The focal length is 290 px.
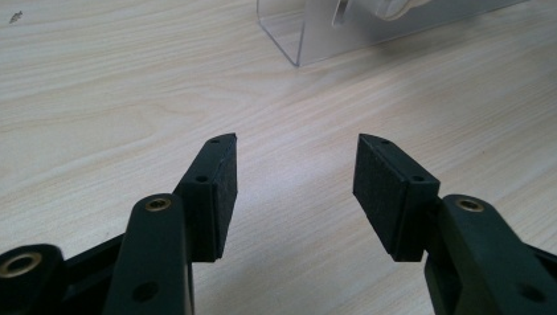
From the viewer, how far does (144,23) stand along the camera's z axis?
22.6cm

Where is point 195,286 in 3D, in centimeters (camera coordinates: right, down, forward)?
(-3.7, 5.7, 12.5)

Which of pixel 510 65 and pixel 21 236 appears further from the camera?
pixel 510 65

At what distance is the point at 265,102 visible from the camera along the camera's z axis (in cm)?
19.0

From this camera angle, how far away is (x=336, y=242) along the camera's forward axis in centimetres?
14.2

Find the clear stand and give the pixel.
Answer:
[295,32]

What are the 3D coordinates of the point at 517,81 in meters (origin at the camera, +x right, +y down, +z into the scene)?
(0.194, -0.061, 0.231)

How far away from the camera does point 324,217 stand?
149 mm

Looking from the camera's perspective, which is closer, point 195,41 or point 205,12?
point 195,41

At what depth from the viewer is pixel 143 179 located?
0.151 m

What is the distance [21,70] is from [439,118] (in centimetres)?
28.2

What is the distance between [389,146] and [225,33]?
0.594 ft

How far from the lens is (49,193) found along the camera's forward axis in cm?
14.1

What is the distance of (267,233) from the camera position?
141 mm

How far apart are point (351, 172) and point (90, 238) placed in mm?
137

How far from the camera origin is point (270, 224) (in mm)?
144

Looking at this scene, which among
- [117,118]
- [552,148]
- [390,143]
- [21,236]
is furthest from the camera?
[552,148]

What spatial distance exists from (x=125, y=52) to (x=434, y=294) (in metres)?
0.229
